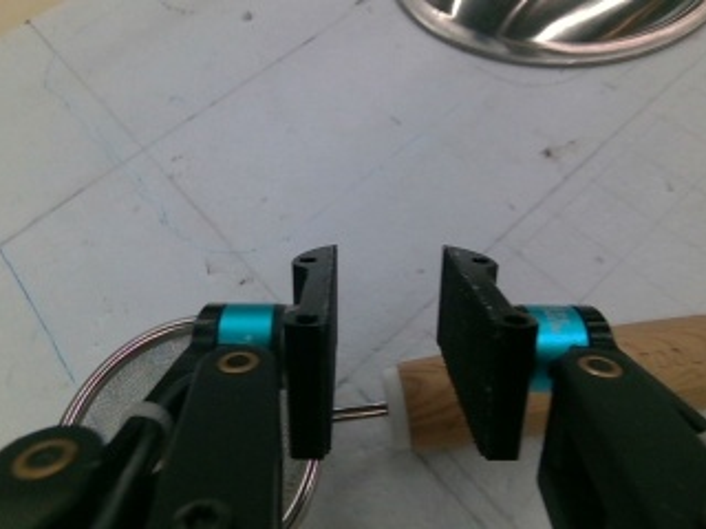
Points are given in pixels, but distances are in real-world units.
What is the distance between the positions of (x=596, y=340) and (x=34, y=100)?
0.802ft

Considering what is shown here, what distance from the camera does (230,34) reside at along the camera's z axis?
0.726 feet

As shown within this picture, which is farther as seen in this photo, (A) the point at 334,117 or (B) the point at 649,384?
(A) the point at 334,117

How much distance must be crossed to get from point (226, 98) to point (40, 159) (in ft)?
0.264

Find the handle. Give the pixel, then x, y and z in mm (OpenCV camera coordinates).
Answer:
[693,358], at (81, 22, 115)

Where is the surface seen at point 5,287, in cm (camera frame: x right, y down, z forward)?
(-12.3, 0.8, 16.5)

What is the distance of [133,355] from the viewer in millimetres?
144

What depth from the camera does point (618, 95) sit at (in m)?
0.180

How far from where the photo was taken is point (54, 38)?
235 millimetres

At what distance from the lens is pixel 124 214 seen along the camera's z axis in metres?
0.175

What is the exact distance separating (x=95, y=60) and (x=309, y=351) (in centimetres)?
21.7

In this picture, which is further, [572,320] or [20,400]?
[20,400]

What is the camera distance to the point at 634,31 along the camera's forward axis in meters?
0.190

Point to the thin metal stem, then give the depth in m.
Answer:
(362,408), 0.132 m

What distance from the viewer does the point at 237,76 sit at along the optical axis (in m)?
0.206

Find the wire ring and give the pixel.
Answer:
[113,373]

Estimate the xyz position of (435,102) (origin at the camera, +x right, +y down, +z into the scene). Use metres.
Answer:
(0.032, -0.063, 0.187)

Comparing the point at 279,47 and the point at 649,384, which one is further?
the point at 279,47

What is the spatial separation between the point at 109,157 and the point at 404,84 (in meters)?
0.123

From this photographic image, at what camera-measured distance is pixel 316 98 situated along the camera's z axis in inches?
7.67
